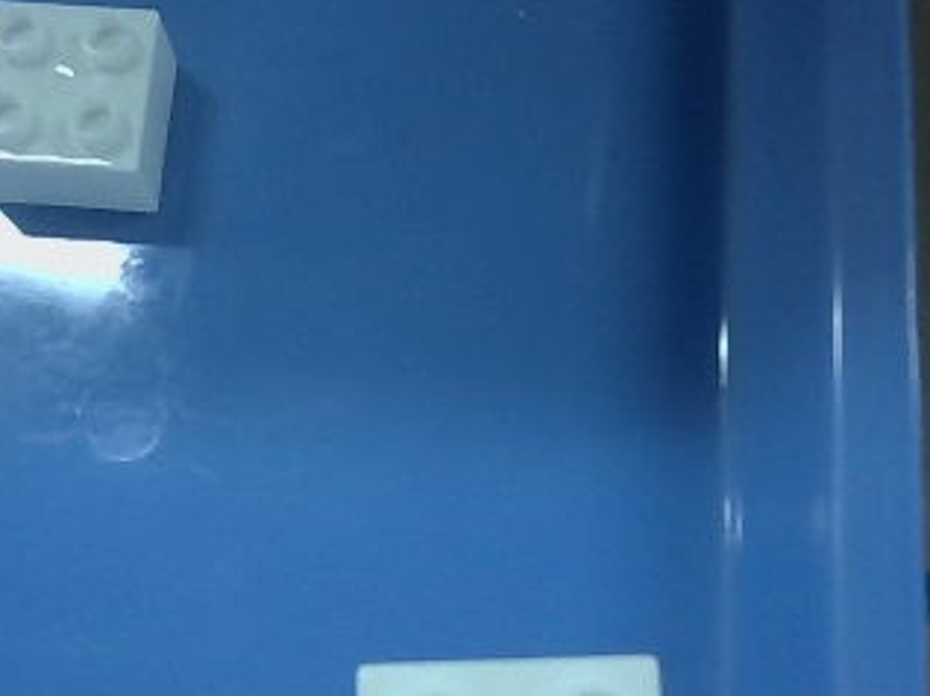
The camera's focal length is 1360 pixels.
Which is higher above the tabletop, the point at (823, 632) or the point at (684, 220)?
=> The point at (823, 632) is higher.
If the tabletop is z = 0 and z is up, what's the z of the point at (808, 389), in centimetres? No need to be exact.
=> It's 3 cm up.
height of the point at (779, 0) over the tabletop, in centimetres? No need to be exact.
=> Its height is 2 cm.
